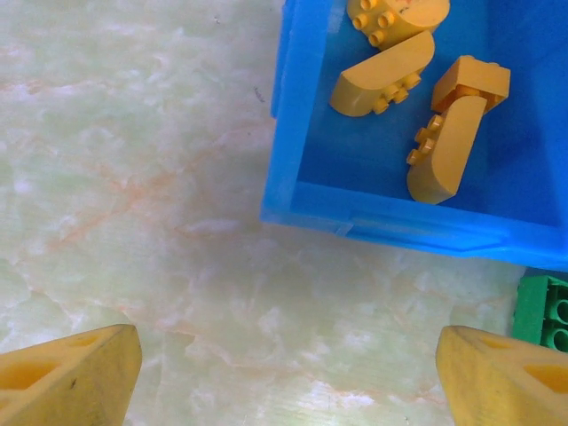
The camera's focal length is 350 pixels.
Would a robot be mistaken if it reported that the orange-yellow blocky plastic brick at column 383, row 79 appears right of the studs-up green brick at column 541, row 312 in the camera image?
yes
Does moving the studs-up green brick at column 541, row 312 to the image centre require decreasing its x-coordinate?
yes
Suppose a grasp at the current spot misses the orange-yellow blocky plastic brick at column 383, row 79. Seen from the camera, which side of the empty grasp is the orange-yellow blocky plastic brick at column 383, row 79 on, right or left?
right
